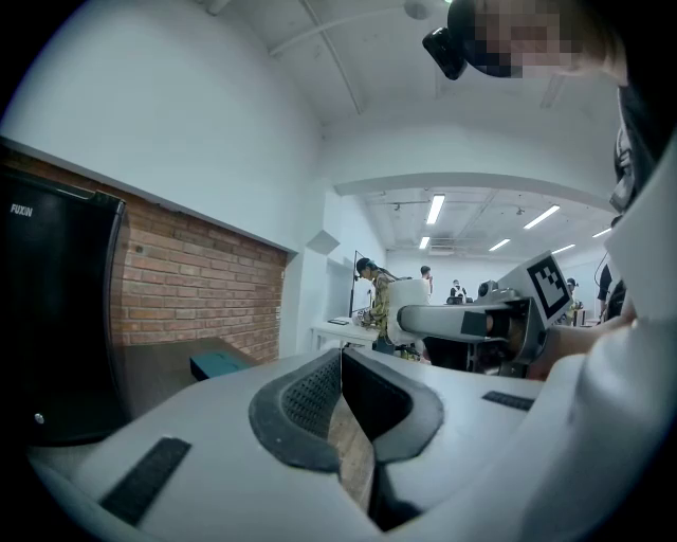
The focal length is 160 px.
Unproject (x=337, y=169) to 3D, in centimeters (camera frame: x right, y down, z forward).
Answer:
(-2.1, -101.0, 146.2)

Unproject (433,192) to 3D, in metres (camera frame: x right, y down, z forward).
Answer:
(1.846, -1.542, 2.729)

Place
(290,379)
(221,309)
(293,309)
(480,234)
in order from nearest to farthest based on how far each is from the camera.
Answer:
(290,379)
(221,309)
(293,309)
(480,234)

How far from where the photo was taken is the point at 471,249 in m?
4.443

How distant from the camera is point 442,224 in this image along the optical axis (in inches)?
155.29

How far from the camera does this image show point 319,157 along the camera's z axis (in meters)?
1.575

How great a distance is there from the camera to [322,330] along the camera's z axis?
1.384 m

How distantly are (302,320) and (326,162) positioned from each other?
1.614 metres

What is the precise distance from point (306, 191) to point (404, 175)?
2.996ft

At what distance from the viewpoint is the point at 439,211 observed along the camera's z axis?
111.47 inches

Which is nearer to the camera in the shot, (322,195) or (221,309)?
(221,309)

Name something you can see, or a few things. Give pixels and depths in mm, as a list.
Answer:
- blue box (220, 365): 429 mm

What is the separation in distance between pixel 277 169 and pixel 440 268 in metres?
5.345

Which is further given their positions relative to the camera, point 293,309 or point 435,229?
point 435,229

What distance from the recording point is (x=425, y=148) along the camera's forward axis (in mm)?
1171

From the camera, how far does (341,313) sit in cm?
229.0

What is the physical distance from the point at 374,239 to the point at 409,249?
171.6cm

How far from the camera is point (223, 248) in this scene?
86.5 centimetres
